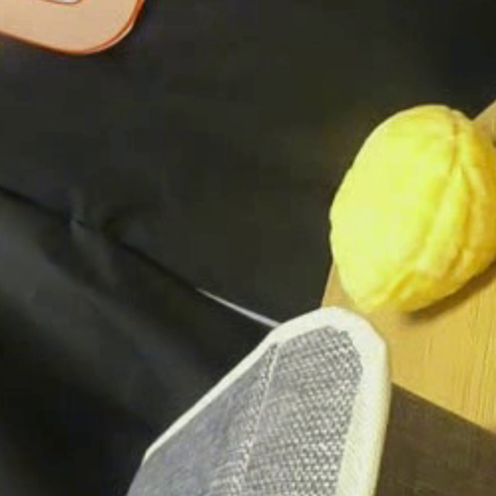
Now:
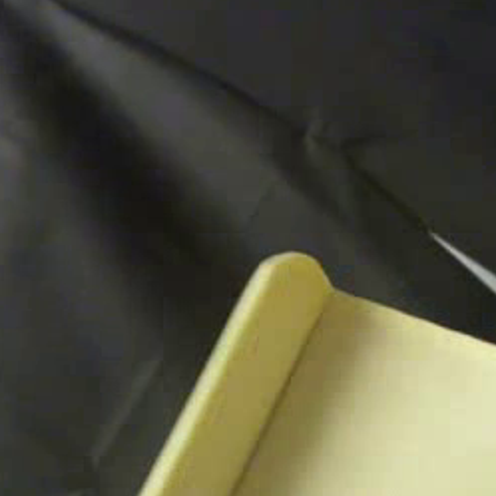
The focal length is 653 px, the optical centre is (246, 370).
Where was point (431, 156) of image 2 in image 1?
[174, 222]
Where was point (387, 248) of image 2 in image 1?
[155, 310]
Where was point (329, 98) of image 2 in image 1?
[81, 185]
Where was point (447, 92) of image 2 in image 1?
[166, 168]
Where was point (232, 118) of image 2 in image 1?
[2, 216]
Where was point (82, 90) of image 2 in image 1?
out of view
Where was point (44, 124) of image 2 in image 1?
out of view
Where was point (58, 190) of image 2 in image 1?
out of view
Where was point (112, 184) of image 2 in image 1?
out of view
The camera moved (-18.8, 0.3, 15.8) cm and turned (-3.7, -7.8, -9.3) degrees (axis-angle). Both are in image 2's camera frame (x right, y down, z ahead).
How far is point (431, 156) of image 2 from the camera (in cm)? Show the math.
In image 1: (174, 222)
Lens distortion: too large to triangulate
Estimated depth ≈ 85.1 cm
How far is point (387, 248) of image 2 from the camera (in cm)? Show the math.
In image 1: (155, 310)
Lens distortion: too large to triangulate
Estimated depth ≈ 83.9 cm
